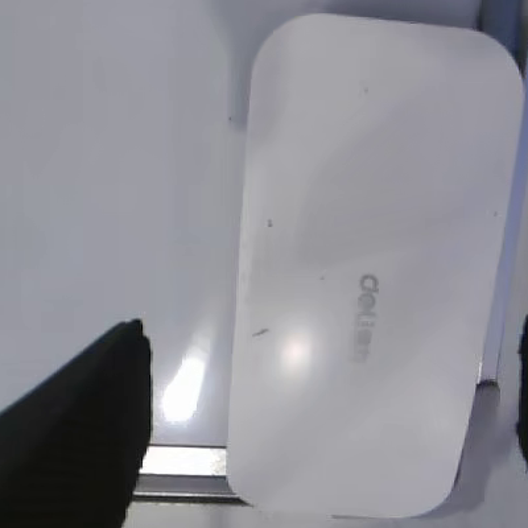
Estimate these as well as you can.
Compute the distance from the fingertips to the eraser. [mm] 40 millimetres, roughly.
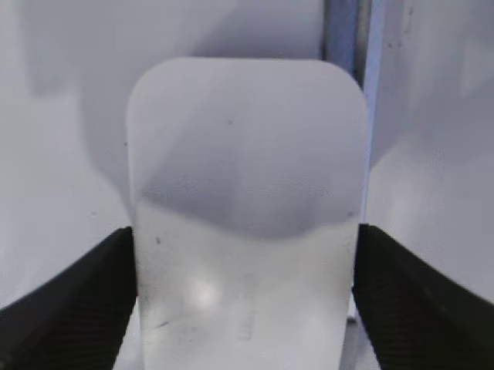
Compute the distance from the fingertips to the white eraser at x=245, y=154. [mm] 35 millimetres, roughly.
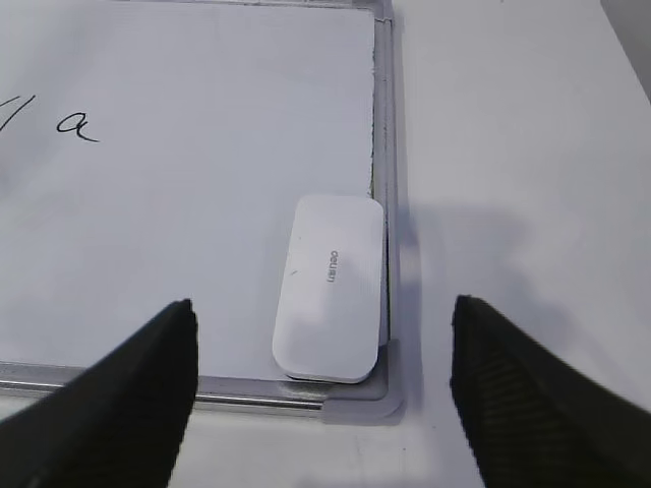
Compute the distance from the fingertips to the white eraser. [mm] 183 millimetres, roughly.
